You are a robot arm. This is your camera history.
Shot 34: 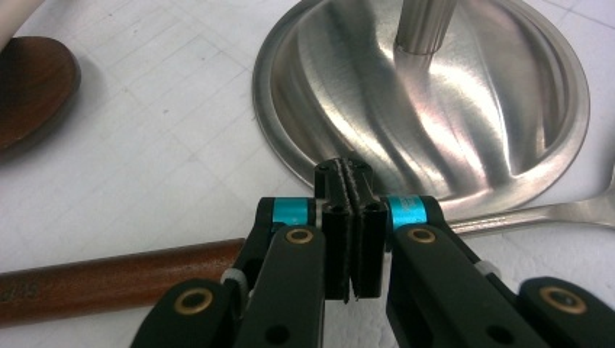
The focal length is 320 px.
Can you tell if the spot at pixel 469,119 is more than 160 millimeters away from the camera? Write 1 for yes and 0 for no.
0

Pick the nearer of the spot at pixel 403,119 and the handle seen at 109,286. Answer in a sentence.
It's the handle seen at 109,286.

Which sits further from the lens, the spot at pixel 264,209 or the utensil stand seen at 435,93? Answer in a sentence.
My answer is the utensil stand seen at 435,93.

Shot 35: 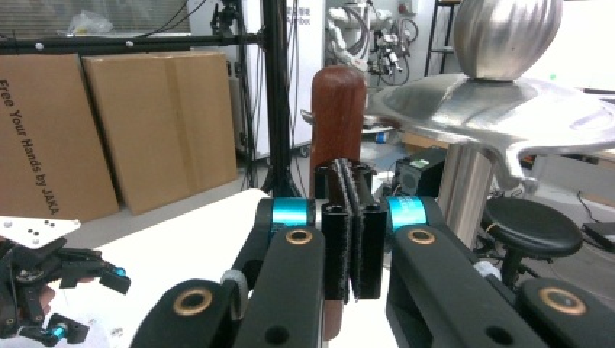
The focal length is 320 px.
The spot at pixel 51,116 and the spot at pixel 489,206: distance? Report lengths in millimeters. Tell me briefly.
2049 millimeters or so.

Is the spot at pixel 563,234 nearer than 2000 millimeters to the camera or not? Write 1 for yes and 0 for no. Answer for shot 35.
1

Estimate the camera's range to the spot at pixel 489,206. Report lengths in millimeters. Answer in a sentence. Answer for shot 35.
It's about 1171 millimeters away.

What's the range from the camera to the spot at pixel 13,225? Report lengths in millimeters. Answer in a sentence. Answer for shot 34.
The camera is 130 millimeters from the spot at pixel 13,225.

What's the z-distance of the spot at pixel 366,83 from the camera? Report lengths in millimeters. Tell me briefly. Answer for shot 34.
Looks like 139 millimeters.

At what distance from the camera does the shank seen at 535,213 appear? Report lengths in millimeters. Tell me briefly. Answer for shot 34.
Estimated at 113 millimeters.

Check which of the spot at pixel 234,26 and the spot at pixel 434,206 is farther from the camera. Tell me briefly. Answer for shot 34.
The spot at pixel 234,26.

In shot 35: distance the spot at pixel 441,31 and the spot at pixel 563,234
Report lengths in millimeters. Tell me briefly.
Straight line: 2519 millimeters.

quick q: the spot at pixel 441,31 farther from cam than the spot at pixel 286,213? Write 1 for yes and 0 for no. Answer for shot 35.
1

